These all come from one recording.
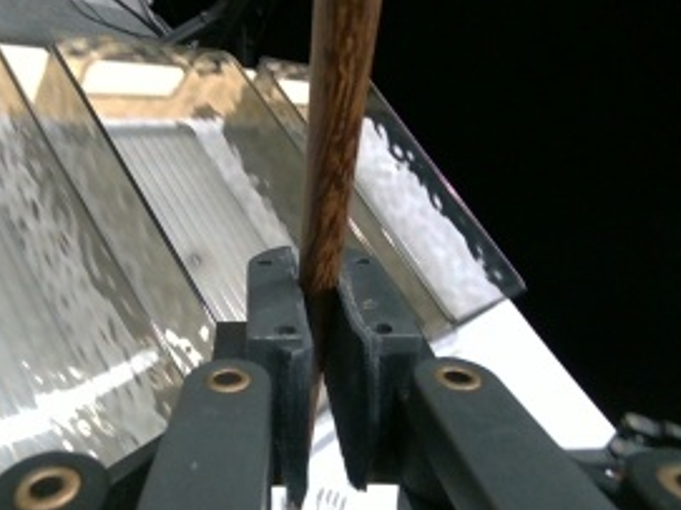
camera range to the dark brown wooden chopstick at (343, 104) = 71 mm
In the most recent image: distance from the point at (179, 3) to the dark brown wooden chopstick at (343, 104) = 1752 mm
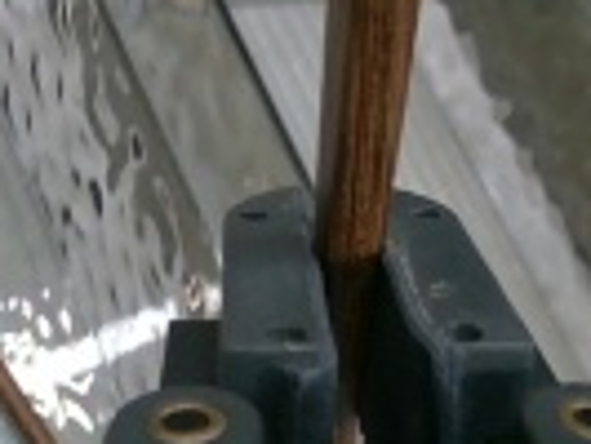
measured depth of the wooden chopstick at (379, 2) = 77 mm
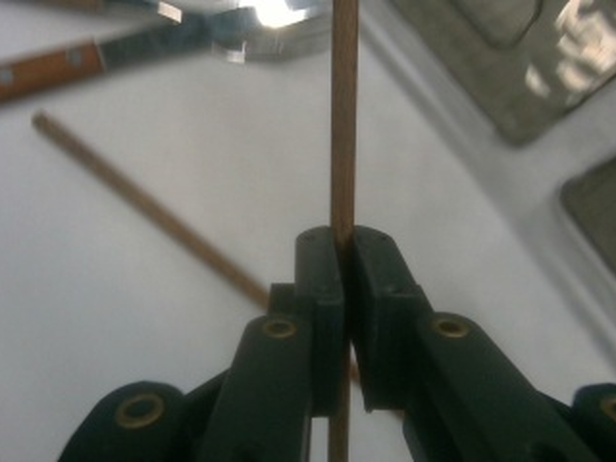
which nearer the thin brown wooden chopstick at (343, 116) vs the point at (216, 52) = The thin brown wooden chopstick at (343, 116)
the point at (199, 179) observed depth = 173 mm
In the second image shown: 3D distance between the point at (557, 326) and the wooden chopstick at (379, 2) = 316 mm
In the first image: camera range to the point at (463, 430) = 62 mm
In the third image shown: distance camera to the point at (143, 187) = 170 mm
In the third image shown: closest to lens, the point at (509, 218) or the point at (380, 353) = The point at (380, 353)
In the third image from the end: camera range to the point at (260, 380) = 69 mm
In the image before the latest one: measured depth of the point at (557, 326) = 374 mm
